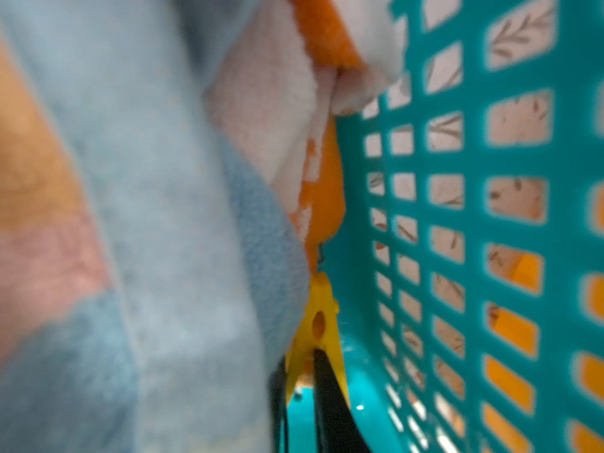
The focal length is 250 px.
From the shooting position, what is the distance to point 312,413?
0.15 m

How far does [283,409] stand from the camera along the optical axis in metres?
0.08

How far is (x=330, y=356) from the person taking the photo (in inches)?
3.81

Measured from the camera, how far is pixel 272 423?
63mm

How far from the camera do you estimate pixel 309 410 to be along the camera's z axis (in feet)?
0.49

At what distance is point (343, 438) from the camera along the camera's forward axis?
0.06 metres
